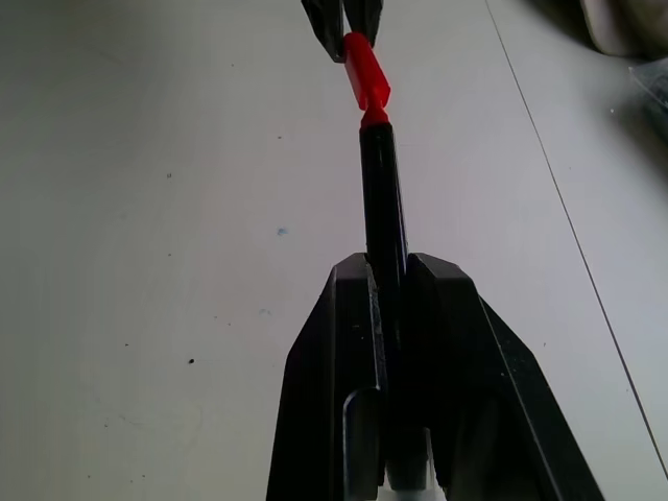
When the black marker seen at (382, 193) and the surface at (221, 255) are compared by distance to the camera, the closer is the black marker seen at (382, 193).
Of the surface at (262, 236) and the surface at (606, 403), the one with the larger depth is the surface at (606, 403).
The distance from the camera to the surface at (355, 290) comes out to 7.1 cm.
From the viewpoint of this photo, the surface at (216, 343) is 15.1 cm away.
Of the surface at (518, 71) and the surface at (189, 388), the one farther from the camera is the surface at (518, 71).
In the real scene, the black marker seen at (382, 193) and the surface at (518, 71) are separated by 30.1 cm, point to point.
The estimated distance from the surface at (262, 236) to the surface at (221, 255) is 2.0 cm.
